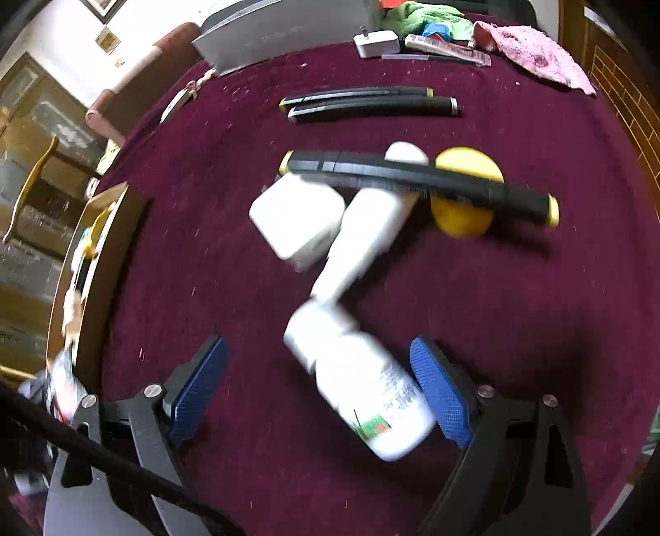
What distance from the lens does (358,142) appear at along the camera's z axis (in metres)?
0.175

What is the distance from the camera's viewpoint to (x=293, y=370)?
0.136 meters

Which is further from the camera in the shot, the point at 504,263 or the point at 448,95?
the point at 448,95

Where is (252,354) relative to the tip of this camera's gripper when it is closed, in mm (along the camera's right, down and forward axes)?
(-41, 15, 18)

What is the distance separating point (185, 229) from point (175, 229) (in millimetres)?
18

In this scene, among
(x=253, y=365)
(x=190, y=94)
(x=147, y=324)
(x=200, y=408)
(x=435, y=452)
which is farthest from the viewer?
(x=190, y=94)

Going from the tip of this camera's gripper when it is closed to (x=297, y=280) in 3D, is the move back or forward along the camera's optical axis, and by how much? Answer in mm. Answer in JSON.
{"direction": "forward", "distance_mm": 24}

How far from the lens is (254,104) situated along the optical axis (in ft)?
0.821

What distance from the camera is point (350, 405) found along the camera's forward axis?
9.3 centimetres

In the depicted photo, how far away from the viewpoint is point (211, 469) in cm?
12.7

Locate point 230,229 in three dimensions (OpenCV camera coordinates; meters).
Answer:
(-0.067, -0.032, 0.188)

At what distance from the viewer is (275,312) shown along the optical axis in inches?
5.96

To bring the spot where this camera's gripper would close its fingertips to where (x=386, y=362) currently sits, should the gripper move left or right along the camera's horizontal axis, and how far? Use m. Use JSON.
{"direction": "right", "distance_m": 0.028}

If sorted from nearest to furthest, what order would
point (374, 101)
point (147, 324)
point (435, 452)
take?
point (435, 452) < point (374, 101) < point (147, 324)

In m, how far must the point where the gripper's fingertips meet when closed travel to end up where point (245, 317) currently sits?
0.055

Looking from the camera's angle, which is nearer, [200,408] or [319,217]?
[200,408]

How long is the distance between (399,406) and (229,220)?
0.571ft

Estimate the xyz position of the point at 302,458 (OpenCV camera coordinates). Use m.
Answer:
(-0.008, 0.106, 0.115)

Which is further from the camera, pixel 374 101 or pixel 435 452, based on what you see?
pixel 374 101

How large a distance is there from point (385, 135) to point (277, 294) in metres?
0.141

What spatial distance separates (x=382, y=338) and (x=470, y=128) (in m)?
0.168

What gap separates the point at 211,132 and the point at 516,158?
0.316 metres

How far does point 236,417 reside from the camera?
13.6 cm

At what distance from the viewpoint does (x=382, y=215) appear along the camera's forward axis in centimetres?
11.9

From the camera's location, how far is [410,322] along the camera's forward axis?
4.86 inches

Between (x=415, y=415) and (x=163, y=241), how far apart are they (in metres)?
0.249

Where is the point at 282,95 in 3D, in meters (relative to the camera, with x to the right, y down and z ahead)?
(-0.039, -0.198, 0.236)
